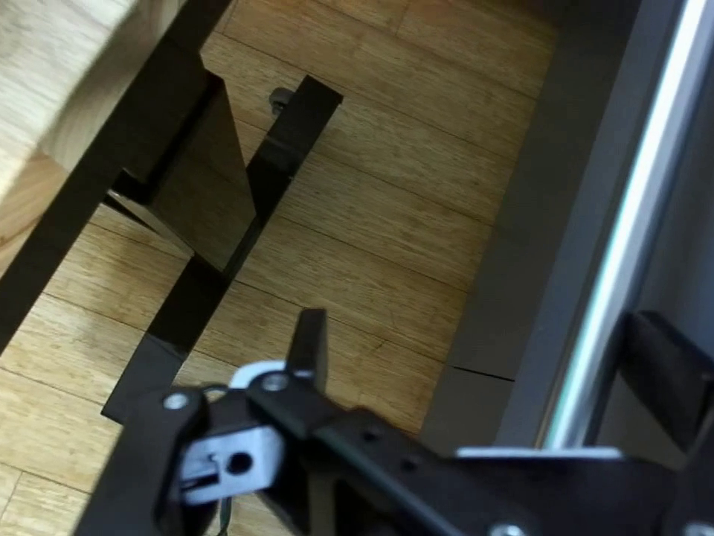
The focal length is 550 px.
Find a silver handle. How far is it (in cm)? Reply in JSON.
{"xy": [564, 429], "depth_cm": 14.9}
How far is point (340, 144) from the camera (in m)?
1.010
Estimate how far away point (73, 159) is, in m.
0.205
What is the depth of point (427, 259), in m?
1.005
